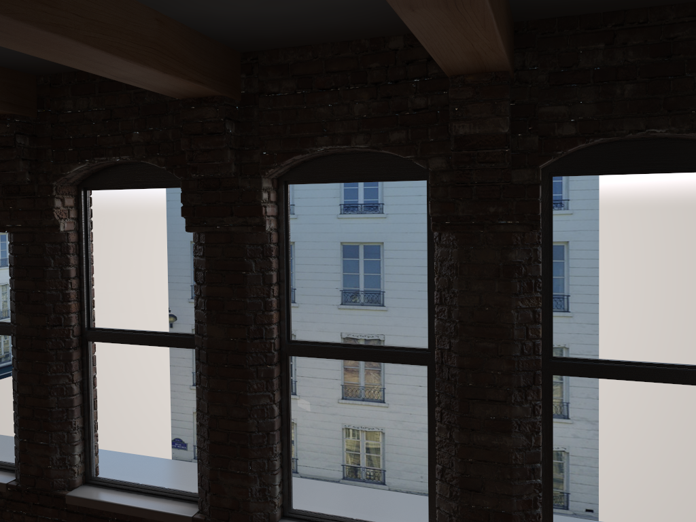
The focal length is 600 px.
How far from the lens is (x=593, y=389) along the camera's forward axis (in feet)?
9.85

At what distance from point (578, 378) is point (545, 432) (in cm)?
33

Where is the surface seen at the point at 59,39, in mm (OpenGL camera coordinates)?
(-1029, 692, -2148)

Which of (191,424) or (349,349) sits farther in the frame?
(191,424)

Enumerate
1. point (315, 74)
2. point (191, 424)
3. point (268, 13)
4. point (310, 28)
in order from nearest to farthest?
1. point (268, 13)
2. point (310, 28)
3. point (315, 74)
4. point (191, 424)

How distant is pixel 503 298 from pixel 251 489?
1.83 metres

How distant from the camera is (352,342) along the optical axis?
3.44 m

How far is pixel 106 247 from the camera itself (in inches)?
157

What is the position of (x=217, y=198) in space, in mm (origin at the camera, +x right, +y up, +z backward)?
(-744, 195, -3425)

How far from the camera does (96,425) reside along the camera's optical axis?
4029mm

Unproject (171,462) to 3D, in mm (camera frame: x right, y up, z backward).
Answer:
(-1126, -1465, -3845)

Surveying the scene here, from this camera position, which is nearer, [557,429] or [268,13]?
[268,13]

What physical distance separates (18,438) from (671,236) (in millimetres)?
4198

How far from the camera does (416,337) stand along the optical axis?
10.9 ft

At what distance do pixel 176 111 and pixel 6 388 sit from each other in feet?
8.00

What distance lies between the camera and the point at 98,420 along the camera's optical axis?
402 cm

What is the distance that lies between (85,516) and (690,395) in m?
3.63

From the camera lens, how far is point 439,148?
3.00 m

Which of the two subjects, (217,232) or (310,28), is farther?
(217,232)

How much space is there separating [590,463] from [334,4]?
8.28 feet

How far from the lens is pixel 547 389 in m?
3.06

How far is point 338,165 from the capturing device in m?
3.39

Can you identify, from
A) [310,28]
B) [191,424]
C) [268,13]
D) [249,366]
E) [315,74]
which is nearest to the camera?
[268,13]
